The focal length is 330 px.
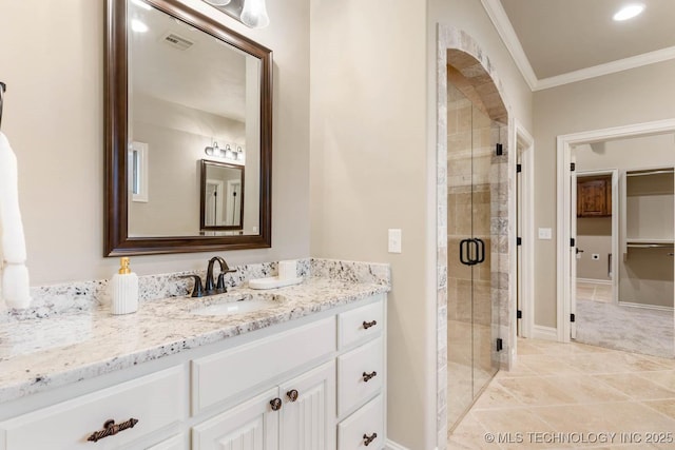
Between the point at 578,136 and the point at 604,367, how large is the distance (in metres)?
2.19

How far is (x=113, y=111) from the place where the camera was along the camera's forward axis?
1.26 metres

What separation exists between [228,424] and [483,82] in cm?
251

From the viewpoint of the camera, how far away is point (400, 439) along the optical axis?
1688 mm

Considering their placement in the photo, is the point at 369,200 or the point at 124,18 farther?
the point at 369,200

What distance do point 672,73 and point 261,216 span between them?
3.85 meters

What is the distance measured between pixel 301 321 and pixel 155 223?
0.74 meters

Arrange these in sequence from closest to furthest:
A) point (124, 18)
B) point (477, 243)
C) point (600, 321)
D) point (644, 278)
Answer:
1. point (124, 18)
2. point (477, 243)
3. point (600, 321)
4. point (644, 278)

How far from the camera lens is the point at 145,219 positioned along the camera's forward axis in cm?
137

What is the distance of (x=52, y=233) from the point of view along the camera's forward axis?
3.74 feet

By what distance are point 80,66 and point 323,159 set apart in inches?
47.2

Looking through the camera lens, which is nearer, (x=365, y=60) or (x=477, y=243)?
(x=365, y=60)

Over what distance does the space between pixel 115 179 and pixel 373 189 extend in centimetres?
118

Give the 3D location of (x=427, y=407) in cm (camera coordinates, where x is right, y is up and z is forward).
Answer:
(44, -89, 162)

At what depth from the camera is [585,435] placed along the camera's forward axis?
6.31ft

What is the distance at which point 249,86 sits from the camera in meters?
1.77

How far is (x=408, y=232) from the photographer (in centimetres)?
167

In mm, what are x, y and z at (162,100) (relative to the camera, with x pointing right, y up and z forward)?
(-752, 536, 1435)

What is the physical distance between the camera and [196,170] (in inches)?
61.4

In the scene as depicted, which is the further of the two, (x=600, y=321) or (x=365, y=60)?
(x=600, y=321)

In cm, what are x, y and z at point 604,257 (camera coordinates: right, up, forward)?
(519, -63, 646)

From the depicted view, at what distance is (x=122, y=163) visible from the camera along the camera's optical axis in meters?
1.29

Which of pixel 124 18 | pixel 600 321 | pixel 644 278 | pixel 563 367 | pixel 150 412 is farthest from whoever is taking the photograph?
pixel 644 278
